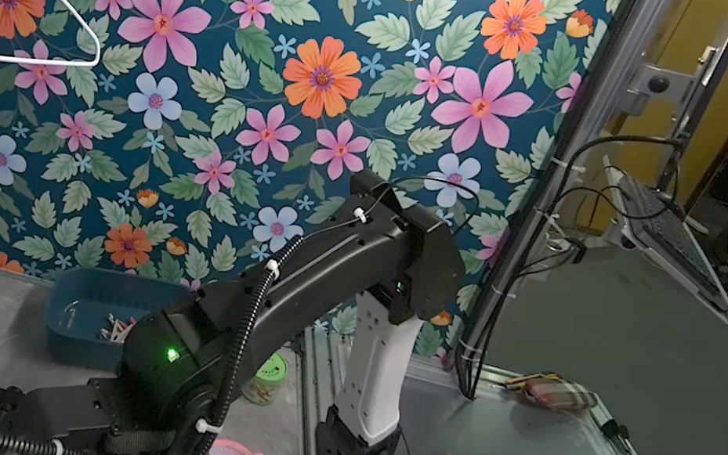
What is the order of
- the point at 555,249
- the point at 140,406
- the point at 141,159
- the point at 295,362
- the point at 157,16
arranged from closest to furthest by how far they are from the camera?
1. the point at 140,406
2. the point at 157,16
3. the point at 141,159
4. the point at 295,362
5. the point at 555,249

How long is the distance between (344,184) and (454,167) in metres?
0.19

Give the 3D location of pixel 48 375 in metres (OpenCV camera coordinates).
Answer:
(-0.470, 0.211, 0.717)

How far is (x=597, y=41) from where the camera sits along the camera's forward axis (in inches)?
34.77

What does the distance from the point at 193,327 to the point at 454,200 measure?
668mm

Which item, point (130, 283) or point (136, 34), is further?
point (130, 283)

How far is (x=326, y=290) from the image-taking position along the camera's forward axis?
0.43m

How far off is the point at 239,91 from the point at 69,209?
1.289 ft

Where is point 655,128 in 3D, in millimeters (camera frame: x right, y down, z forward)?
(425, -145, 918)

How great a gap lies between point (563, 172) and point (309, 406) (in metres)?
0.54

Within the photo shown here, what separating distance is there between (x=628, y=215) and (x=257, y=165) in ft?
1.96

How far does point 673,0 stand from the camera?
2.770 ft

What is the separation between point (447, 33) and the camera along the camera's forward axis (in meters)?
0.84

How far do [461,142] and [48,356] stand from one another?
741mm

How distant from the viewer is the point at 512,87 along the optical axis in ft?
2.94

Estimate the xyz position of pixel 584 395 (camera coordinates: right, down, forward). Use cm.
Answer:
(41.0, 30.4, 118.9)

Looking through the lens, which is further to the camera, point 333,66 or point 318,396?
point 318,396

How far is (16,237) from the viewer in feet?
2.97

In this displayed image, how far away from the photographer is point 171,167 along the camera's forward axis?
878 mm

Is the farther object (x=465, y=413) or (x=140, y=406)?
(x=465, y=413)

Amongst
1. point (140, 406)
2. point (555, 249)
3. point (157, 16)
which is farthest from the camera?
point (555, 249)

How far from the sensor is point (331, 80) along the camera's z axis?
0.85m

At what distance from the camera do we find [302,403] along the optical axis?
34.88 inches
